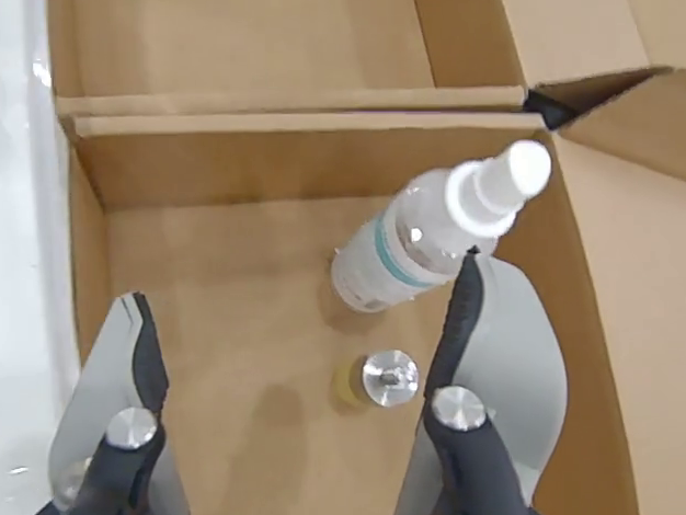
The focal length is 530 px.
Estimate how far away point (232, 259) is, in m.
0.27
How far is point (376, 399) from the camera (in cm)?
22.8
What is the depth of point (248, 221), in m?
0.27
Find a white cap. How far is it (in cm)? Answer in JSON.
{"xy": [489, 195], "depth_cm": 16.0}
